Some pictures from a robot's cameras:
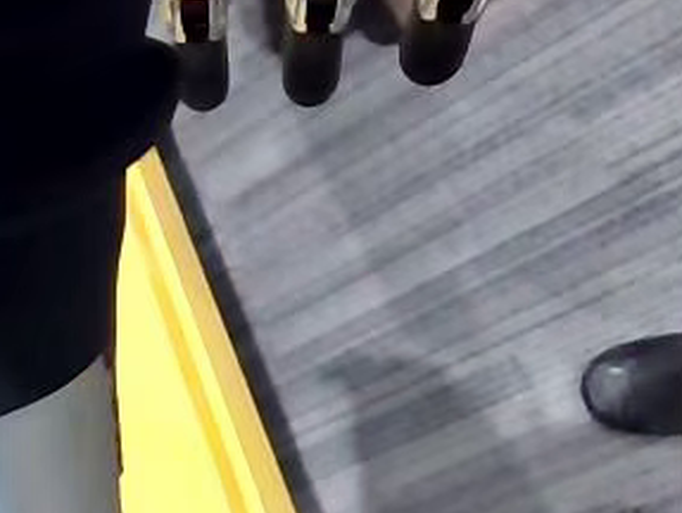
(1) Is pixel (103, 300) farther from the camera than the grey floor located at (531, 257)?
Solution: no
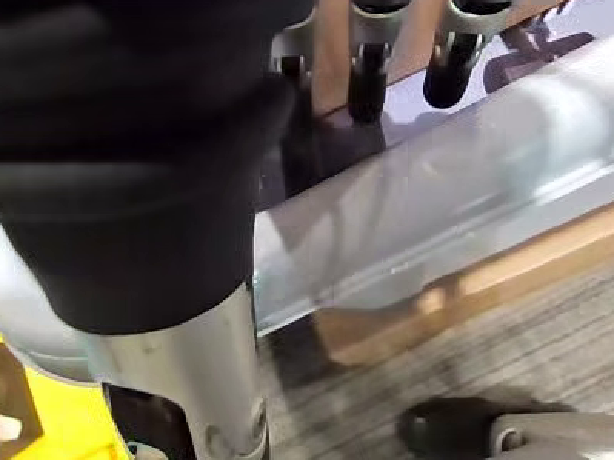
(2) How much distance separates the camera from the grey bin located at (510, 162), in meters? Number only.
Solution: 0.119
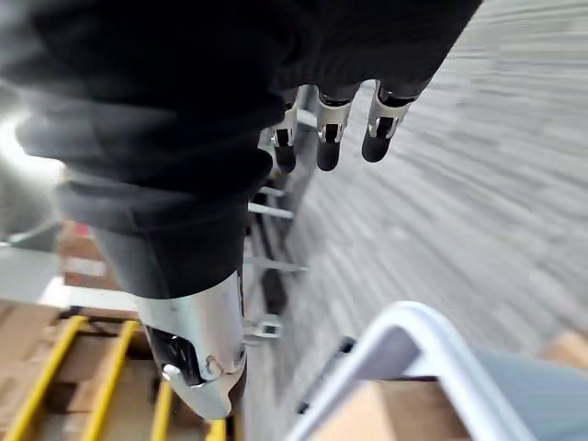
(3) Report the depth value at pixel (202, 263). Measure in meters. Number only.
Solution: 0.073
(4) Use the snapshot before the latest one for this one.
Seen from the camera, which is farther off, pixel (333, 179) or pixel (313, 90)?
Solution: pixel (313, 90)
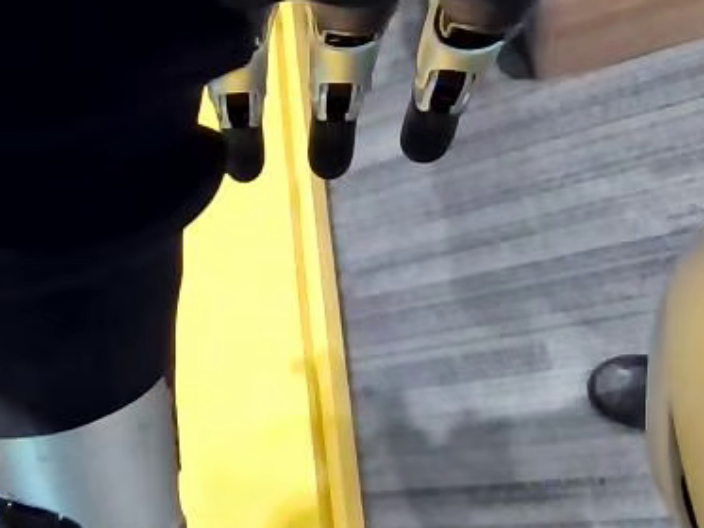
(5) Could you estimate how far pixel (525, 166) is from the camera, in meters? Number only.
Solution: 0.672
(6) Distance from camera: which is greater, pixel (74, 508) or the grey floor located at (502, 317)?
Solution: grey floor located at (502, 317)
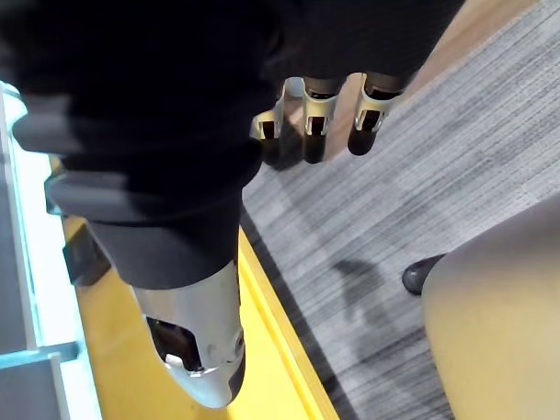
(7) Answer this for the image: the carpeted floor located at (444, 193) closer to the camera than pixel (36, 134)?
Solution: no
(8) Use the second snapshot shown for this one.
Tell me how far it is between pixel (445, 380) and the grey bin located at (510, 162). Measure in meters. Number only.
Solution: 0.510
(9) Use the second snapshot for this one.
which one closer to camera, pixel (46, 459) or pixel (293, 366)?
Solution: pixel (46, 459)
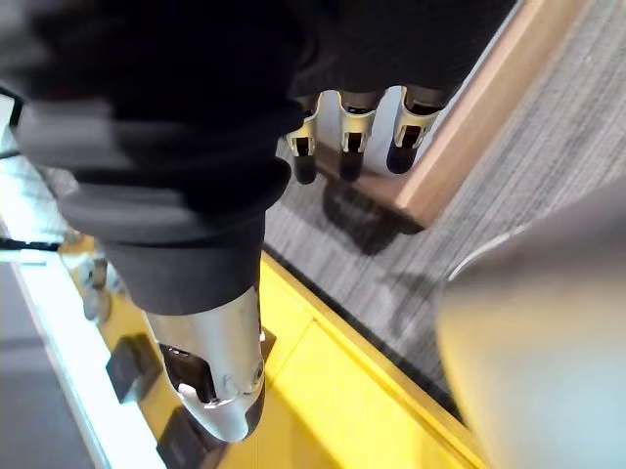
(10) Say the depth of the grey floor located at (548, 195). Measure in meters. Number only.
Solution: 0.499
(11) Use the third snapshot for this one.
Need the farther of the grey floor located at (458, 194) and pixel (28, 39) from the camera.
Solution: grey floor located at (458, 194)
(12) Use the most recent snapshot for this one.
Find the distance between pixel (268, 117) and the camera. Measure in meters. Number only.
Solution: 0.053
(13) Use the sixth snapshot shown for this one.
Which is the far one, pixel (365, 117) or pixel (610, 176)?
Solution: pixel (610, 176)
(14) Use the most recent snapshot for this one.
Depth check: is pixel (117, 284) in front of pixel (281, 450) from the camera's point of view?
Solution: no
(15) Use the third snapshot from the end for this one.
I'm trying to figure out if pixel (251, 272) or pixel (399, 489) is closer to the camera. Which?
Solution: pixel (251, 272)
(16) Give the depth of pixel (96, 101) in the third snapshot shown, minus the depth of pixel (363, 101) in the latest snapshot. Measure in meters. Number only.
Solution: -0.077
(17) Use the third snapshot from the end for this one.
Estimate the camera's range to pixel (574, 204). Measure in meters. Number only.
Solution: 0.645
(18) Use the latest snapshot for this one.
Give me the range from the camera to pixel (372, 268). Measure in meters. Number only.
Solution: 0.648
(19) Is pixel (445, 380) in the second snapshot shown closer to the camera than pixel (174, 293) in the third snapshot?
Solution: no
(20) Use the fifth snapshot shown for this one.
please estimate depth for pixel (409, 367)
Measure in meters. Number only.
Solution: 0.533
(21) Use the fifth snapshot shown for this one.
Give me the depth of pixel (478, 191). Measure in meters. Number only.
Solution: 0.548
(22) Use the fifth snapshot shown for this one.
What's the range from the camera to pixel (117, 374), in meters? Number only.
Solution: 0.558
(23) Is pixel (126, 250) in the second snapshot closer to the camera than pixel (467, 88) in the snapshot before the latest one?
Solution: yes
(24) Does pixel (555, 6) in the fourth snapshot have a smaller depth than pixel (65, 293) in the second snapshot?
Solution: no
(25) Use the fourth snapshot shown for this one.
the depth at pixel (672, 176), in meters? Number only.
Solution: 0.629
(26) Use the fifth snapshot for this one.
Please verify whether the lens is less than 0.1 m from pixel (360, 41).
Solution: yes
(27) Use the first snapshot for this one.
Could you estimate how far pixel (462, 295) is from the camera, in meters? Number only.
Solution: 0.625
